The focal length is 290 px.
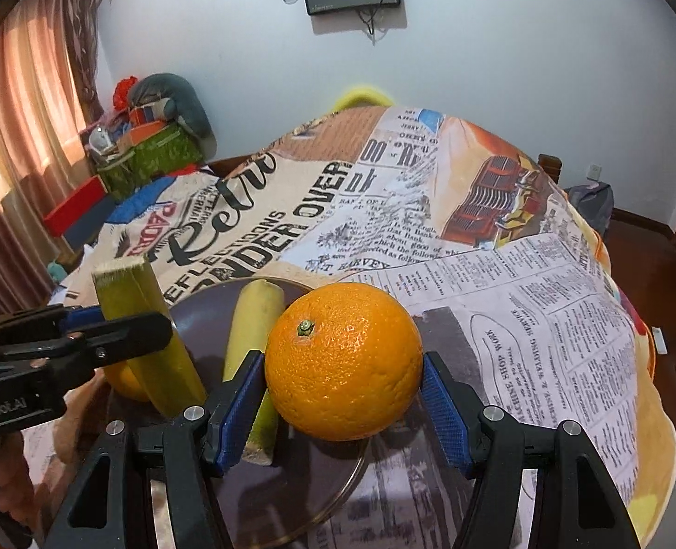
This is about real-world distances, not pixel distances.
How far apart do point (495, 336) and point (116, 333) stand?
0.693 ft

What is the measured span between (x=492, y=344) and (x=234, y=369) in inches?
6.24

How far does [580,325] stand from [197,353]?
293 mm

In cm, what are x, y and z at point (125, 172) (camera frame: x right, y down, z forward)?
(-116.3, -57.1, 118.5)

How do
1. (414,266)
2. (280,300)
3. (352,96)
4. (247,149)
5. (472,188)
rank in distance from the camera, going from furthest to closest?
(247,149) > (352,96) > (472,188) > (414,266) > (280,300)

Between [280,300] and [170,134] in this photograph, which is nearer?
[280,300]

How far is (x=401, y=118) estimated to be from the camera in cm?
46.9

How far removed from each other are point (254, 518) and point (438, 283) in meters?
0.199

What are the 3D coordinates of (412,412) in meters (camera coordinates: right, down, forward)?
(0.041, 0.076, 0.143)

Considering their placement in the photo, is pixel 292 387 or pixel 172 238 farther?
pixel 172 238

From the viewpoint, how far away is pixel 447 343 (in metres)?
0.168

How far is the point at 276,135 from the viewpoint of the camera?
54.73 inches

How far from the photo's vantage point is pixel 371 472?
12.1 centimetres

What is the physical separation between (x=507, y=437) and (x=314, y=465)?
10.3 centimetres

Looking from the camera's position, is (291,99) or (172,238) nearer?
(172,238)

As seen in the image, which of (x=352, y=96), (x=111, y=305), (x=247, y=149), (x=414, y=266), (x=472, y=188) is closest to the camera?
(x=111, y=305)

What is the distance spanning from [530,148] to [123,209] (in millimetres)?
1754

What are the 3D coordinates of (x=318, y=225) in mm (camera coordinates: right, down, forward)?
(-22, -57, 329)

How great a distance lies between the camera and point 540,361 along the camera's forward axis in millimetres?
150

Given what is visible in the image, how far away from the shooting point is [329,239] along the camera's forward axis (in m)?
0.294

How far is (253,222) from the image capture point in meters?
0.361

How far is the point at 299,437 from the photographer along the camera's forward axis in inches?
5.45

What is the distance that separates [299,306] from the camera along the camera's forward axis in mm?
111
